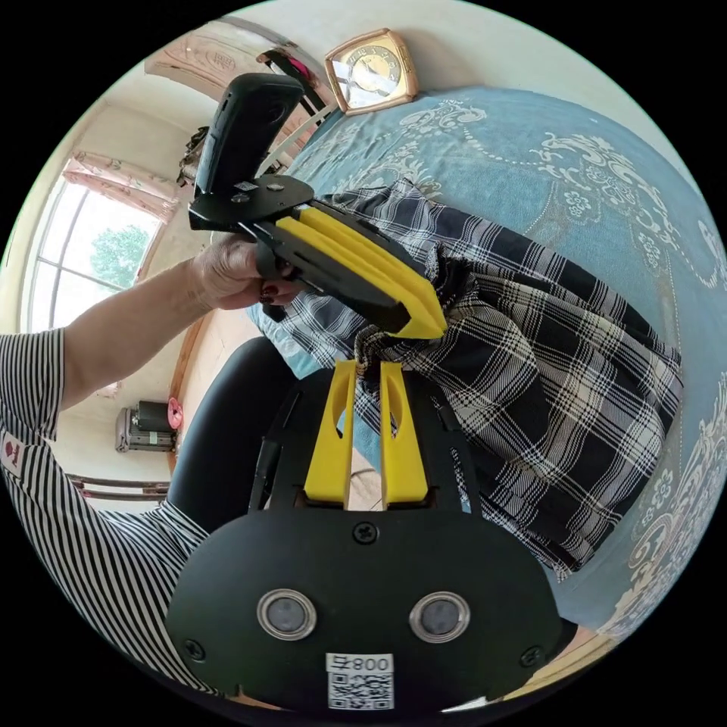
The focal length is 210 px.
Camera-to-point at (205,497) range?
25.7cm

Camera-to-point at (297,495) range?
5.8cm

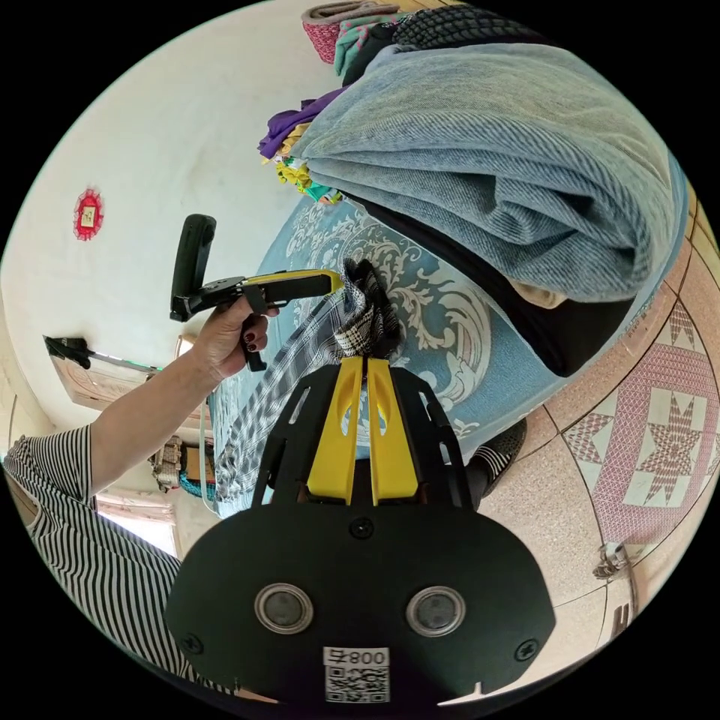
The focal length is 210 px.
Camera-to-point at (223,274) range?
107.5cm

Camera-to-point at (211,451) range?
261.0cm

